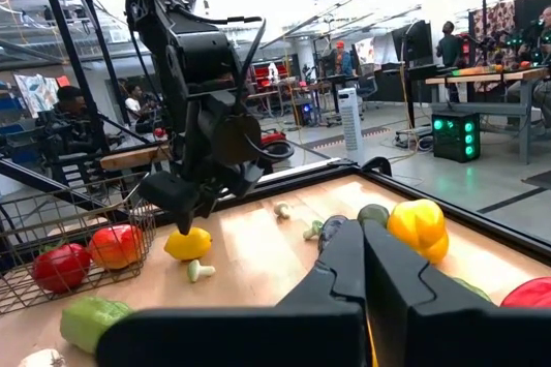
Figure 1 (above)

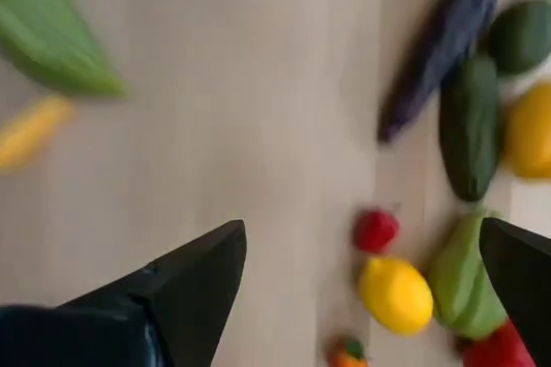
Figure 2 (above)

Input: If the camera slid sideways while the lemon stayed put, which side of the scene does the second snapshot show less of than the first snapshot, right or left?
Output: Right
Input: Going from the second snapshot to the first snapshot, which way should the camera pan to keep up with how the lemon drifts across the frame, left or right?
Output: Left
